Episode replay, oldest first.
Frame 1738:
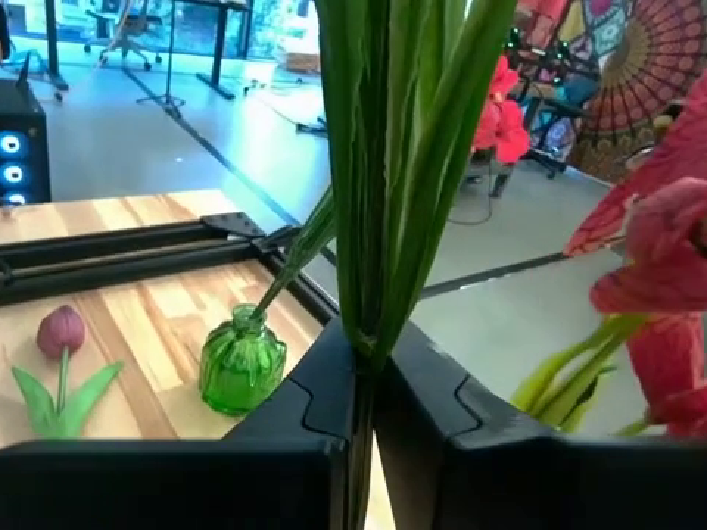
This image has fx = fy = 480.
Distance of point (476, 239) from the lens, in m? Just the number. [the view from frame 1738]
2.84
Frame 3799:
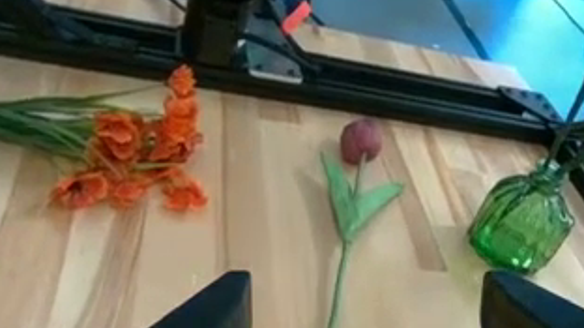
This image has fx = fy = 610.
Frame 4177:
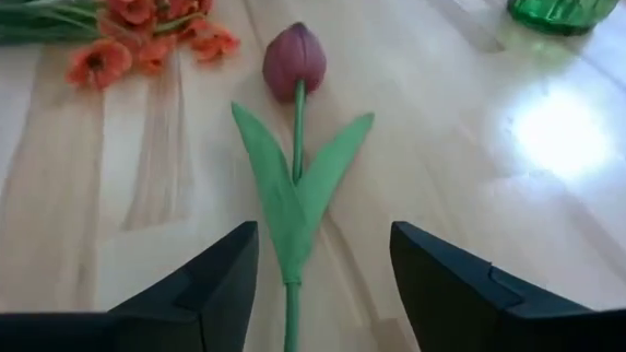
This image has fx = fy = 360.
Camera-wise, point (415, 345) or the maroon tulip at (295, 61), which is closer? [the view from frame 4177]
point (415, 345)
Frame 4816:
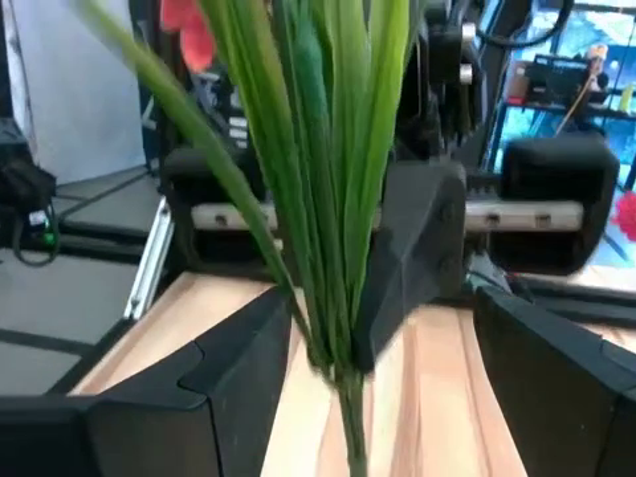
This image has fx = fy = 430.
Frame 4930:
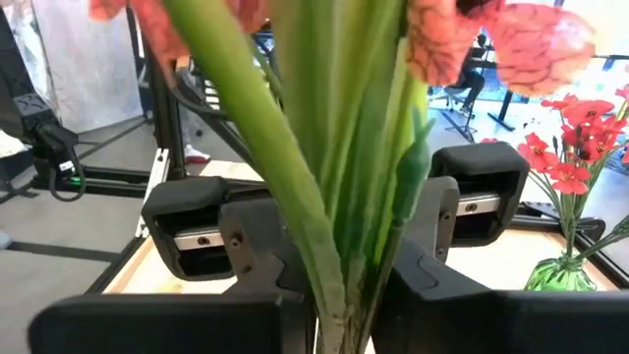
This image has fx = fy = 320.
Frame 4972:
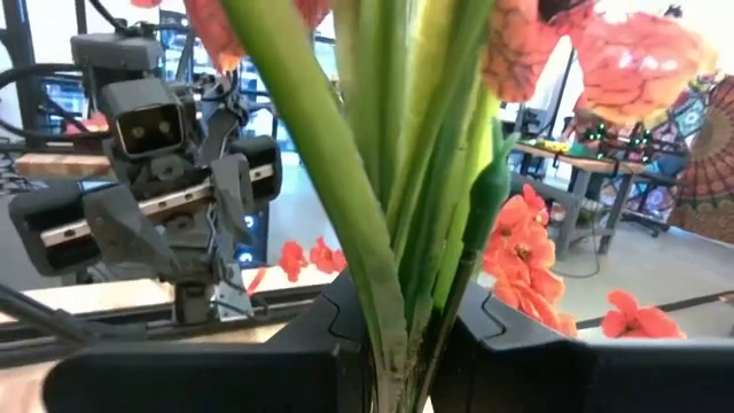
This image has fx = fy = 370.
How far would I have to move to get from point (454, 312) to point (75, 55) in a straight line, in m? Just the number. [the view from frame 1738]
3.47
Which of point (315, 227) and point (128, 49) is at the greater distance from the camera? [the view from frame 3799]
point (128, 49)
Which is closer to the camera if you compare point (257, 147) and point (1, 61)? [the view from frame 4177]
point (257, 147)
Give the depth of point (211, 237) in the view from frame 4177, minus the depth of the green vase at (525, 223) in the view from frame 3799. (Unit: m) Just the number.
-0.29
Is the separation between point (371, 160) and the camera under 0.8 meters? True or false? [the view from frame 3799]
True
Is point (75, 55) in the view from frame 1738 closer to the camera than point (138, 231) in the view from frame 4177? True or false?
False
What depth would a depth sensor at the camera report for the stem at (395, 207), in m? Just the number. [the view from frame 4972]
0.07
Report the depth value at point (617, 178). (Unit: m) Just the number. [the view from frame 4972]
3.29
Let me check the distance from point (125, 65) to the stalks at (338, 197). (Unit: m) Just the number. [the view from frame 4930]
3.74
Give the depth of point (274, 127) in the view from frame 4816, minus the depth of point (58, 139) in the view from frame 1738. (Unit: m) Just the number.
-2.51
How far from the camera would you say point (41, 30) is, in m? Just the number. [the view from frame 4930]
2.45
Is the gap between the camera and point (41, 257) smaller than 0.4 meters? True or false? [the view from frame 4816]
False
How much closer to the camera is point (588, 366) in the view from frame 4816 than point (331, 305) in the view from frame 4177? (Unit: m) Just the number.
0.07
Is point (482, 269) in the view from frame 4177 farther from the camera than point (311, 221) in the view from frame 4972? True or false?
False
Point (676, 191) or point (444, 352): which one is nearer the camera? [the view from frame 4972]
point (444, 352)
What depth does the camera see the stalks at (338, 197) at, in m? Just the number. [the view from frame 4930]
0.07
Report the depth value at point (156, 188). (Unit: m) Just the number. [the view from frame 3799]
0.44
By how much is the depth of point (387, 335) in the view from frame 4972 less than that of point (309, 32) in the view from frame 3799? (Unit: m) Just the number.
0.66
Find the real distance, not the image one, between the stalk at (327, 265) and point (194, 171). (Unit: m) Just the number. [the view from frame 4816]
0.11
